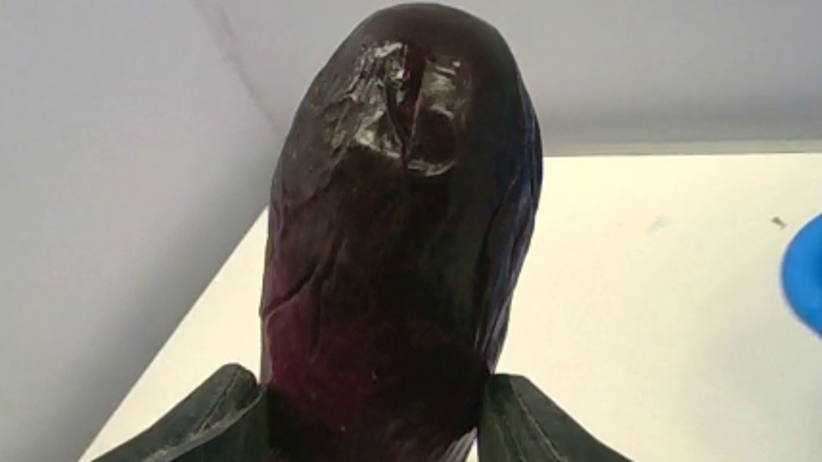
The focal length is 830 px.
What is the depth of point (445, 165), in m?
0.11
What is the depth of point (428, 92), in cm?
11.0
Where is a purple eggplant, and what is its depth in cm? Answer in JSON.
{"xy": [412, 165], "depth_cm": 11.1}
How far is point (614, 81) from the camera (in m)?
0.68
